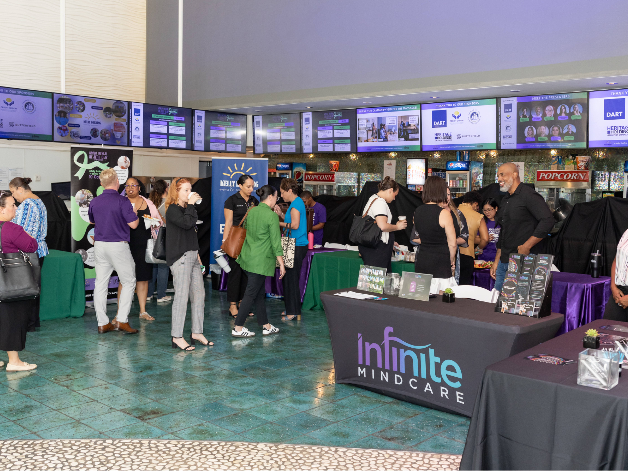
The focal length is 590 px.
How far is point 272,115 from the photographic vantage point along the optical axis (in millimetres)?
9804

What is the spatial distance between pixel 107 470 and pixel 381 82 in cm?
606

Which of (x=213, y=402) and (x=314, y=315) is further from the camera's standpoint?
(x=314, y=315)

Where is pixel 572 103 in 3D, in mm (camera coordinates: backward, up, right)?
(-6832, 1533, 2996)

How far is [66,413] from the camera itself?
3761mm

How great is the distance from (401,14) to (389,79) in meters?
0.81

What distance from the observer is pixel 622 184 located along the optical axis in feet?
22.6

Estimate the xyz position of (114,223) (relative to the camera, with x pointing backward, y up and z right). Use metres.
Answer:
(-5.57, 0.11, -1.87)

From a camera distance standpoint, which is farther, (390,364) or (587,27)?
(587,27)

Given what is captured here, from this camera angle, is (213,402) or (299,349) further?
(299,349)

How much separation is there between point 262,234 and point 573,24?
3967 millimetres

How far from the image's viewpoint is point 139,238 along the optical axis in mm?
6675

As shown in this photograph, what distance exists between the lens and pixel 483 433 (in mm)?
2427

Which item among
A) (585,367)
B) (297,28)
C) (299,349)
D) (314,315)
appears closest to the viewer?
(585,367)

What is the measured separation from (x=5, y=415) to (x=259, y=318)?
8.62ft

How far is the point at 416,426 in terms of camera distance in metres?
3.57

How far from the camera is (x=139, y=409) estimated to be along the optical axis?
151 inches

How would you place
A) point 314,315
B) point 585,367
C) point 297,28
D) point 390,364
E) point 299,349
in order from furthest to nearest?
point 297,28, point 314,315, point 299,349, point 390,364, point 585,367

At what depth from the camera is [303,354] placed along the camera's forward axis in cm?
522

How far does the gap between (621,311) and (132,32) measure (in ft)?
31.0

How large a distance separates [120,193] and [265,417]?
4423 millimetres

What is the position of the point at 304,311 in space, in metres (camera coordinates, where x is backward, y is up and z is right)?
(-7.16, -0.92, -0.12)

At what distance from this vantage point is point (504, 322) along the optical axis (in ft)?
11.1
